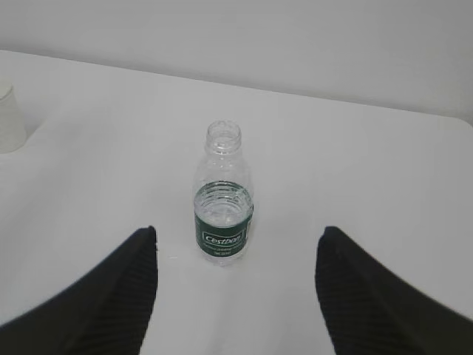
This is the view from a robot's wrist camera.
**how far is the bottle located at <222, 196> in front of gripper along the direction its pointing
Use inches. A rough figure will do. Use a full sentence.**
Looking down the gripper's axis, the fingertips are behind the bottle located at <222, 196> by 8 inches.

